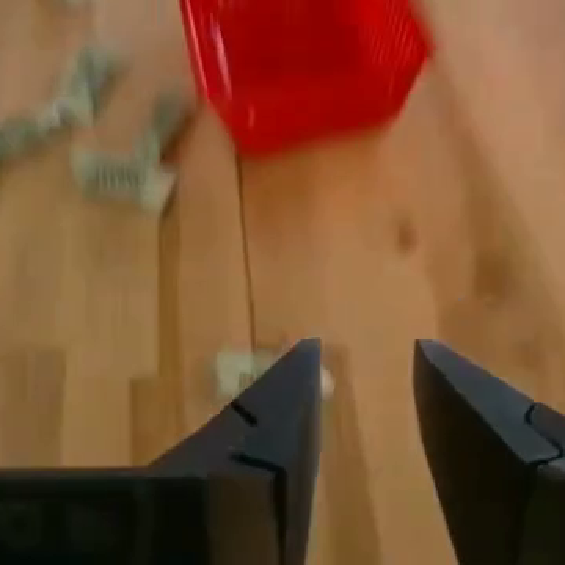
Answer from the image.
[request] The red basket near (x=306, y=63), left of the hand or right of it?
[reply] Left
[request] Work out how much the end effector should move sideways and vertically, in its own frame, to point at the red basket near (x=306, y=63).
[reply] Left by 2.5 centimeters, up by 7.0 centimeters
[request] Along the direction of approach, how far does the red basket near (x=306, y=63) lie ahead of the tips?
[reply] Roughly 23.3 centimeters
